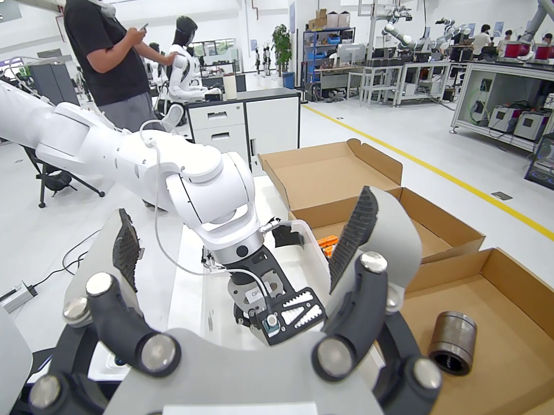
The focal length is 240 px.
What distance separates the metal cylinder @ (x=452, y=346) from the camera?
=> 278 mm
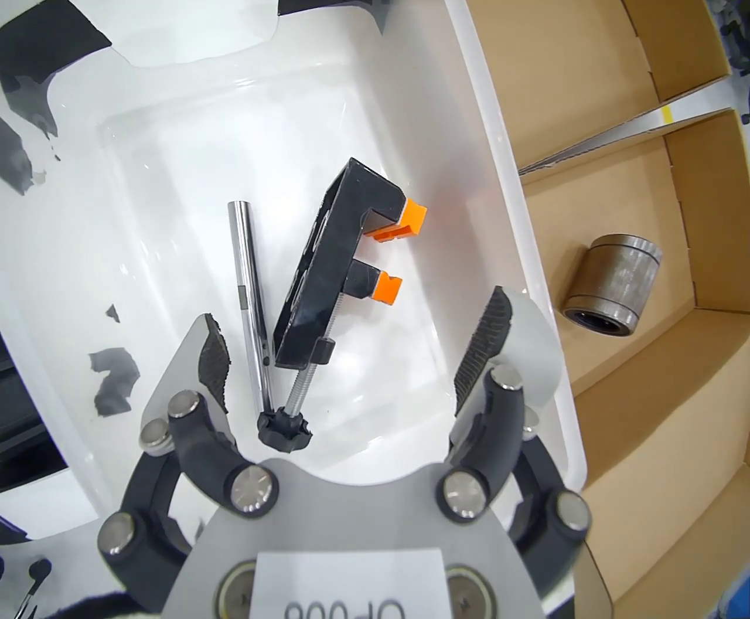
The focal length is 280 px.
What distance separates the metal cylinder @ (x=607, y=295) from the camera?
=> 207 mm
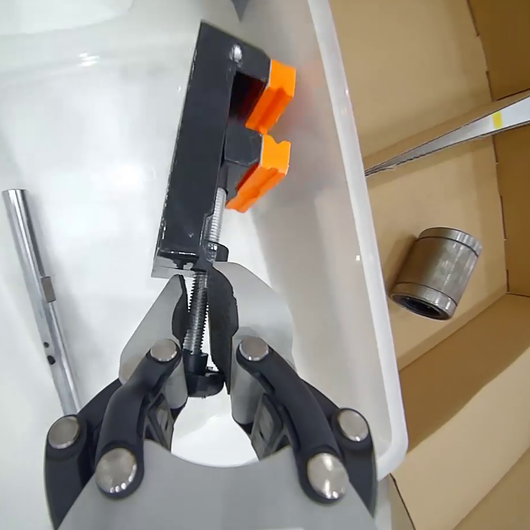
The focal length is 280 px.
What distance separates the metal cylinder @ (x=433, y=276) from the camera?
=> 232 mm
